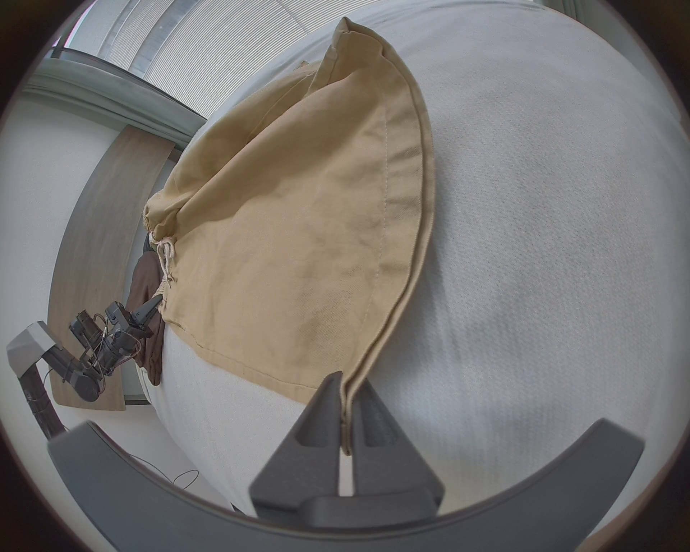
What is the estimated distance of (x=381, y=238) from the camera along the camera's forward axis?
0.090m

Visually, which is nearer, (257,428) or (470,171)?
(470,171)

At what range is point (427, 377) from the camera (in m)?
0.070

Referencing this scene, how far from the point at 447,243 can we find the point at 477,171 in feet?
0.136

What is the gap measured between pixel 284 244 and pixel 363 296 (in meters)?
0.066

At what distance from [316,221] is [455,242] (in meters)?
0.076

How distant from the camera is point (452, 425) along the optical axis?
5.9 cm

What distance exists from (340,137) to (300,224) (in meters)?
0.063

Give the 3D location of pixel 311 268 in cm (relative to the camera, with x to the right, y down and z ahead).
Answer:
(-2.0, -0.4, 10.8)

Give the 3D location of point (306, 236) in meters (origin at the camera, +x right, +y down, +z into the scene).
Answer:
(-0.023, -0.024, 0.112)

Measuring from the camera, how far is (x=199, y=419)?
159 millimetres

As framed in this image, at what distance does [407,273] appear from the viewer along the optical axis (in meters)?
0.080

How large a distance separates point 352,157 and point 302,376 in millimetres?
132

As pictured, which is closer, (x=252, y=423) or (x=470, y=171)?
(x=470, y=171)

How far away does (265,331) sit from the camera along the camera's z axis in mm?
120

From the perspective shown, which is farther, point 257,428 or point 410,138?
point 257,428

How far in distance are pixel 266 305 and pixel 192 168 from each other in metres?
0.204

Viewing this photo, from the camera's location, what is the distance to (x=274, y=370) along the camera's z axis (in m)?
0.111

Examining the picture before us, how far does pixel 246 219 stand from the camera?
14.8 centimetres

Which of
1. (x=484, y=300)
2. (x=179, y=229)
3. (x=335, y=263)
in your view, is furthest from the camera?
(x=179, y=229)

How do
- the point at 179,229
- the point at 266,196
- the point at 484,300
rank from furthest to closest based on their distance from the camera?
the point at 179,229 > the point at 266,196 > the point at 484,300

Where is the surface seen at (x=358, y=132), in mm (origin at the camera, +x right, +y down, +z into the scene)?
(9, -89, 98)

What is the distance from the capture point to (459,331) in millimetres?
68
